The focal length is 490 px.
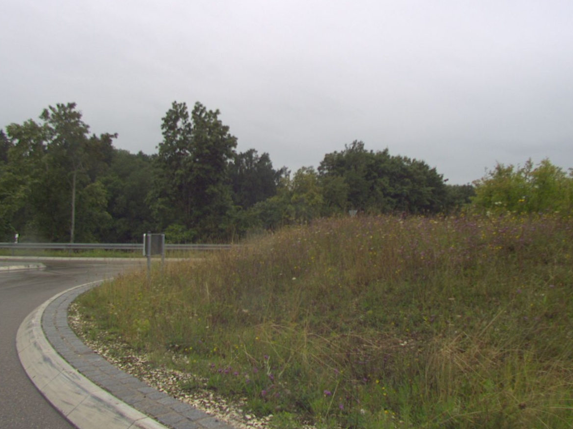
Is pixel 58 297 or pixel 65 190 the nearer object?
pixel 58 297

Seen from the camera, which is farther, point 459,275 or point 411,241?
point 411,241

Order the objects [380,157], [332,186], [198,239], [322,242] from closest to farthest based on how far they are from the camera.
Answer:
[322,242] → [198,239] → [332,186] → [380,157]

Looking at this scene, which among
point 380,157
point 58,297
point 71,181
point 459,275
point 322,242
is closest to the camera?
point 459,275

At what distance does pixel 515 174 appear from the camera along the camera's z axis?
11.4 m

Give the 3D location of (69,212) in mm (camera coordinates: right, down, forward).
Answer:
(-20159, -222, 44472)

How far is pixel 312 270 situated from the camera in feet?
27.8

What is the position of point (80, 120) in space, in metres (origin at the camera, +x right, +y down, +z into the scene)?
(-16.33, -7.25, 37.97)

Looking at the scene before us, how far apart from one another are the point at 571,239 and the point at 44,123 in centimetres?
4138

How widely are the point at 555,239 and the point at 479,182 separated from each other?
7066mm

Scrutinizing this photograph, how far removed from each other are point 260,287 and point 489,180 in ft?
25.6

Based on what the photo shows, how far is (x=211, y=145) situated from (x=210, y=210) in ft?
16.1

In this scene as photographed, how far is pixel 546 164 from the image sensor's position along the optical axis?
1353cm

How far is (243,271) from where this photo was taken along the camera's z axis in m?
9.13

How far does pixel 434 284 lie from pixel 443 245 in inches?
44.0

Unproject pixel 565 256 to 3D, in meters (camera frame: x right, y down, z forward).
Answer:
(3.58, 0.53, 6.56)

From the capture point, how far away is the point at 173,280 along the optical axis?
1013cm

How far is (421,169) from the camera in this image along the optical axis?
69300mm

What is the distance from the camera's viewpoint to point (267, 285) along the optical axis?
8109 millimetres

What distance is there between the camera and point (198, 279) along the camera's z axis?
948 cm

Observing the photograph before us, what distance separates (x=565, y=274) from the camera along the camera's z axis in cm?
583

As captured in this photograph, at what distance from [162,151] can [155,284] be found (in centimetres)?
3038

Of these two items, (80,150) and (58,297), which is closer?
(58,297)
